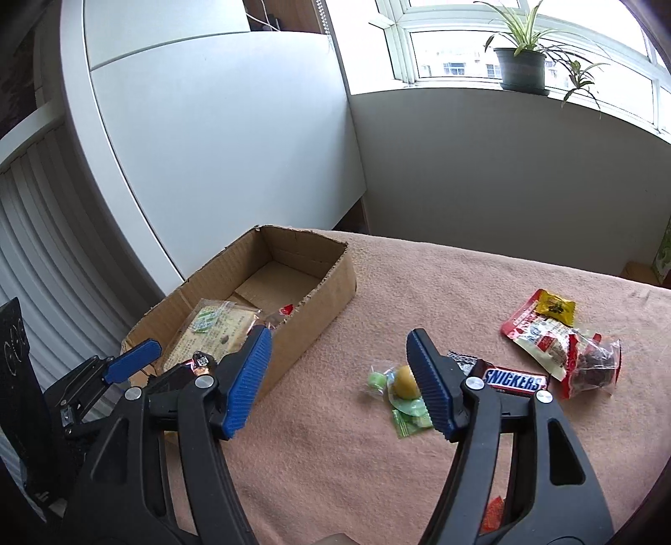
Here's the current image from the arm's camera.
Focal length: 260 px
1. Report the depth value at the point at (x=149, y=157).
That's 25.1 cm.
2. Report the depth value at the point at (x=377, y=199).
That's 81.5 cm.
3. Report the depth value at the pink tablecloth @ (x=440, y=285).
That's 27.2 cm.
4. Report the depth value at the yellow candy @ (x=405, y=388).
That's 18.4 cm.
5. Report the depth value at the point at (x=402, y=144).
That's 65.2 cm.
